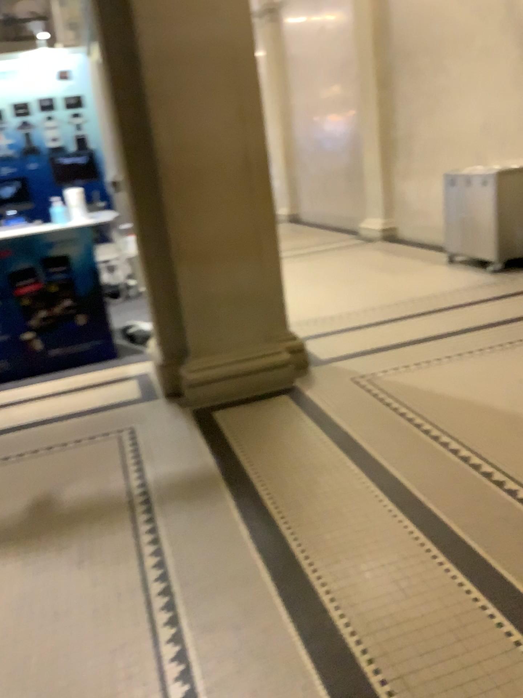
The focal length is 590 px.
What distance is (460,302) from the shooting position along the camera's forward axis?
473cm

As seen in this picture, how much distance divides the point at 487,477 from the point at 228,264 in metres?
1.93

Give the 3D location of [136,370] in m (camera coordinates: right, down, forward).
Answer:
(-0.94, 0.22, 4.45)

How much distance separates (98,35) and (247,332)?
1920 millimetres

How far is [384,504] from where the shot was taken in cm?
246

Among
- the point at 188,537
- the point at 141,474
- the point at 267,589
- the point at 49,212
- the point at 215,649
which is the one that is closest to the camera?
the point at 215,649

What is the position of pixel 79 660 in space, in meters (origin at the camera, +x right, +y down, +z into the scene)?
(-0.58, 1.02, 1.88)

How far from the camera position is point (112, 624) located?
2.01m

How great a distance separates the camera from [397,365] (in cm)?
396

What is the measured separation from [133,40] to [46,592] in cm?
274

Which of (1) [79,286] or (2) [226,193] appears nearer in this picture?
(2) [226,193]

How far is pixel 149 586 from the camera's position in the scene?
2158 millimetres

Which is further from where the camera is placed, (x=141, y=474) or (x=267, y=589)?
(x=141, y=474)

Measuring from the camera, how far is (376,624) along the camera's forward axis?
73.1 inches

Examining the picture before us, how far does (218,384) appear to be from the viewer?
3738mm

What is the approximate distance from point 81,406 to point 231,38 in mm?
2472

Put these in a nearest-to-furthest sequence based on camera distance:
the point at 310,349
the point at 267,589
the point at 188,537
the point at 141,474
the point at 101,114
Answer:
the point at 267,589 → the point at 188,537 → the point at 141,474 → the point at 101,114 → the point at 310,349

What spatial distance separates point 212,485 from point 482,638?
1364 mm

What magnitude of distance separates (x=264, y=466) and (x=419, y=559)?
96cm

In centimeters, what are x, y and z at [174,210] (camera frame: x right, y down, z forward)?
(-51, -78, 349)

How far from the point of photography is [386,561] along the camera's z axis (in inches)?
83.7

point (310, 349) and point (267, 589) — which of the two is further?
point (310, 349)

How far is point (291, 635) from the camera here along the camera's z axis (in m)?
1.86
